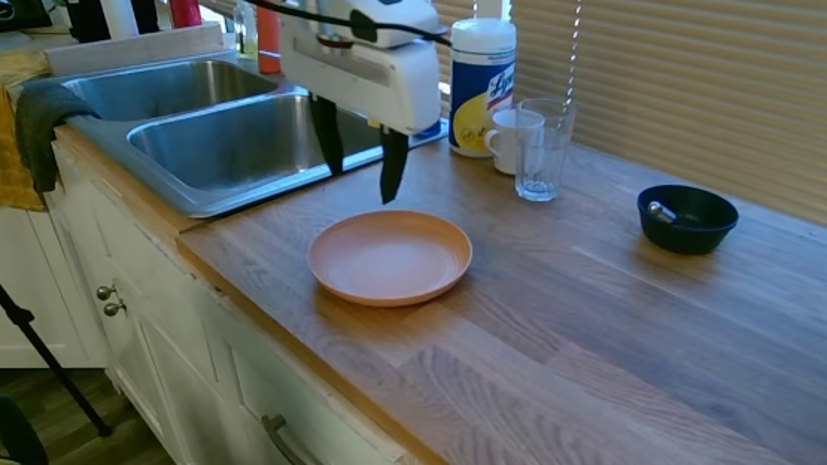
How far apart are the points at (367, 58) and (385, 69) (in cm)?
2.3
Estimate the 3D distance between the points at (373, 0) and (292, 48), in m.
0.140
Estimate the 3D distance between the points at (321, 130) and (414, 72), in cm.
17.6
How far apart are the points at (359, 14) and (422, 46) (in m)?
0.058
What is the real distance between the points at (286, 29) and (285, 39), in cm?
1.2
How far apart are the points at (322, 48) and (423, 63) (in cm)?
12.1
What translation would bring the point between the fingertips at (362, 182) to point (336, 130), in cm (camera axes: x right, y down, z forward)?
-2.8, -5.6, -0.5
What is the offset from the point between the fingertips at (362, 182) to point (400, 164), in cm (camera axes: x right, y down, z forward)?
4.4, -1.3, -5.0
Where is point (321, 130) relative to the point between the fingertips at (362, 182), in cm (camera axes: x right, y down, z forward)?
-4.4, -5.5, -0.8
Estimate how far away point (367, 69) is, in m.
0.526
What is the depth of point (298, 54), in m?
0.585
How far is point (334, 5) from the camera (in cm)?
48.4
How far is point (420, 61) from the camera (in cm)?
49.3
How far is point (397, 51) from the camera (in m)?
0.482
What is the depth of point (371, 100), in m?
0.536
